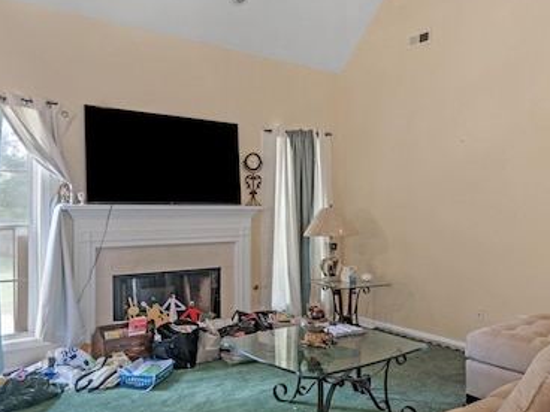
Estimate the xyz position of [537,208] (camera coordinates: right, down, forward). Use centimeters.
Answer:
(213, 2, 368)

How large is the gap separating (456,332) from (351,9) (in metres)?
3.47

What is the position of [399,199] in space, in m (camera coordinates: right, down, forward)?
(1.32, -0.07, 4.91)

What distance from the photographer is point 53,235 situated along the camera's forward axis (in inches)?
161

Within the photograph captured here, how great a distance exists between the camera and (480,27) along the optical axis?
13.5 feet

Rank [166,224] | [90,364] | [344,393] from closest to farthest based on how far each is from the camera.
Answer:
[344,393], [90,364], [166,224]

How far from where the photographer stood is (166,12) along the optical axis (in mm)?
4539

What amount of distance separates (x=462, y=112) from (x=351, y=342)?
2452mm

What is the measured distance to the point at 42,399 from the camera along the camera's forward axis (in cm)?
343

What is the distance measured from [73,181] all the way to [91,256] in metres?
0.65

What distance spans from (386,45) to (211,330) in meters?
3.40

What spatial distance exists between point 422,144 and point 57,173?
128 inches

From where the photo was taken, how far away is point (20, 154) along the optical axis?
4.20m

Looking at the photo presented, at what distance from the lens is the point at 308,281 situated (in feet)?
17.5

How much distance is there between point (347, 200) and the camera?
564cm

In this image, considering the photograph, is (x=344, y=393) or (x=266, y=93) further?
(x=266, y=93)

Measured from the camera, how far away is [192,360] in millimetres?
4069

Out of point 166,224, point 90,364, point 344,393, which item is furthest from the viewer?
point 166,224

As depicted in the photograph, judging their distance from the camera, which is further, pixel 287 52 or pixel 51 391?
pixel 287 52

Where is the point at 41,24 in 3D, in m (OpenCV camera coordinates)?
(-1.85, -1.46, 4.19)

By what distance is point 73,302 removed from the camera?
13.6 ft

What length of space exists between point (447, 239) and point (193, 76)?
9.57ft

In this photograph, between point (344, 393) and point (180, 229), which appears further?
point (180, 229)
